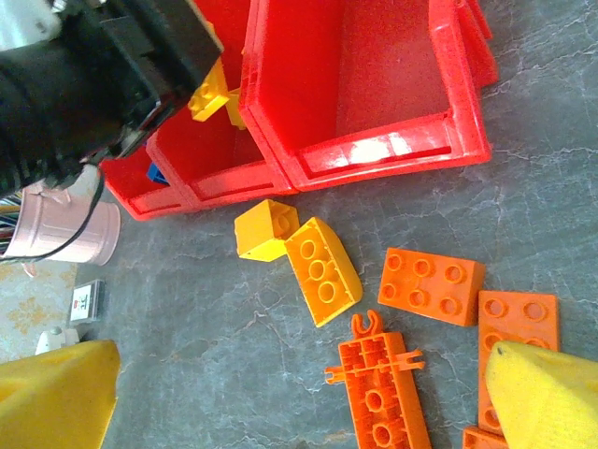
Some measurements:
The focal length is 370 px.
[request] Checking: how far is point 170,190 from my camera right now in centimetres? Number only.
[reply] 33.8
[request] Guess how far point 578,97 is from the lens. In centimetres, please. Number only.
[reply] 17.5
[request] From where this photo was taken, how far away is point 121,375 in centimetres? Number only.
[reply] 42.1
[request] Tell me how far it is between point 573,16 and point 121,375. In centimetres, please. Number only.
[reply] 50.7
[request] What is the depth value of point 117,419 in centimetres? Number only.
[reply] 40.8
[request] Verify: point 573,16 has smaller depth from the camera than point 286,332. Yes or no?
[reply] Yes
[request] How far do you reckon point 170,190 is from point 286,332 in centimetres? Number only.
[reply] 17.1
